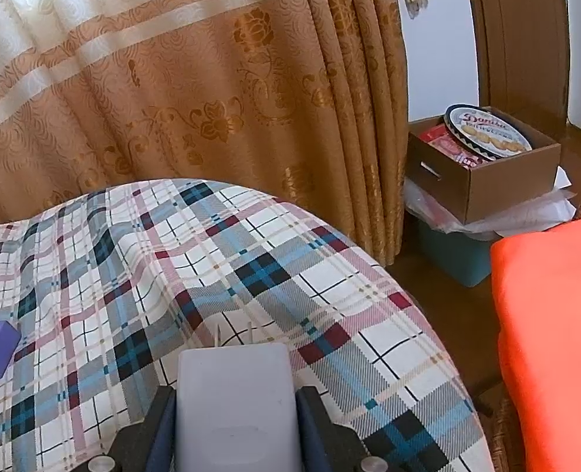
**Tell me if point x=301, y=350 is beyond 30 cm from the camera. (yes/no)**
no

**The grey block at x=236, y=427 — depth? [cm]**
approx. 9.3 cm

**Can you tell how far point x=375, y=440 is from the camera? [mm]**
approx. 105 mm

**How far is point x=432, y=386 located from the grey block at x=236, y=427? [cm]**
approx. 7.2 cm

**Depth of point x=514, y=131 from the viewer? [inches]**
approx. 32.4 in

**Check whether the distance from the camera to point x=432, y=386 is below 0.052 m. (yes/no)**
no

